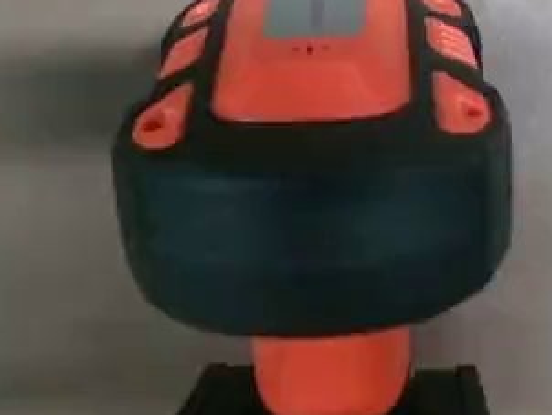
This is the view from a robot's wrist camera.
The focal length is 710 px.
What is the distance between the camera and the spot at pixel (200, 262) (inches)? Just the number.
4
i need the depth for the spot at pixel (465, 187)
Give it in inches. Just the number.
3
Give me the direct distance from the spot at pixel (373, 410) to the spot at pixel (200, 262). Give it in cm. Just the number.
4
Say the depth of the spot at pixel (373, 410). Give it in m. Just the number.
0.12
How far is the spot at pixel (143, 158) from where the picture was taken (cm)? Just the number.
9
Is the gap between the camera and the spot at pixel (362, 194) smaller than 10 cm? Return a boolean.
true
